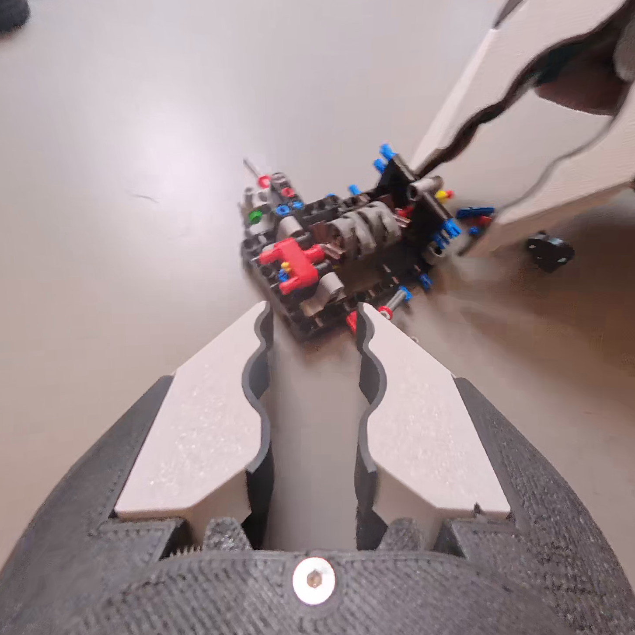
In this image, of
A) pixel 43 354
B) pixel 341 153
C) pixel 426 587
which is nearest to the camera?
pixel 426 587

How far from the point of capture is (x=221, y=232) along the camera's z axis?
17.9 cm

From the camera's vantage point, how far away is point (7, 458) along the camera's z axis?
0.400ft

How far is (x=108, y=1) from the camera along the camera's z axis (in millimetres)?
231

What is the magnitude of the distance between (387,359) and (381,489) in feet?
0.131

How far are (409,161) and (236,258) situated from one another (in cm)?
12.9

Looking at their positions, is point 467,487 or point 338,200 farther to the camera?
point 338,200

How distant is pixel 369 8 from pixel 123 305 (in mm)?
295

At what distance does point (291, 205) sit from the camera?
0.164m

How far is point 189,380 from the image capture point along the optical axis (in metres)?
0.091

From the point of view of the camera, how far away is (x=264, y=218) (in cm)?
17.9

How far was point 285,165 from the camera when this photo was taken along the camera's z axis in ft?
0.674

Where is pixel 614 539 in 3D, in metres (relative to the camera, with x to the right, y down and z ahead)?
(0.133, 0.100, 0.152)

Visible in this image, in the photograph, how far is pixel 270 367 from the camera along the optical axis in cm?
15.5

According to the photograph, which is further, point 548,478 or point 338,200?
point 338,200

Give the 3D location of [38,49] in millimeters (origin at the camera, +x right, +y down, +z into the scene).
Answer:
(-154, -147, 203)

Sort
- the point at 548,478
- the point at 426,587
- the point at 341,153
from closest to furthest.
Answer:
the point at 426,587
the point at 548,478
the point at 341,153

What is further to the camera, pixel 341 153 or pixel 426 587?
pixel 341 153

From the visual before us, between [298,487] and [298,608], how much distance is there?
0.317ft

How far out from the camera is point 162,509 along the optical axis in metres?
0.061

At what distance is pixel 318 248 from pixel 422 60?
0.215m

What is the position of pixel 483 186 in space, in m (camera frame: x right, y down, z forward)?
(0.106, -0.083, 0.231)

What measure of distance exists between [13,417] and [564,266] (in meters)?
0.284
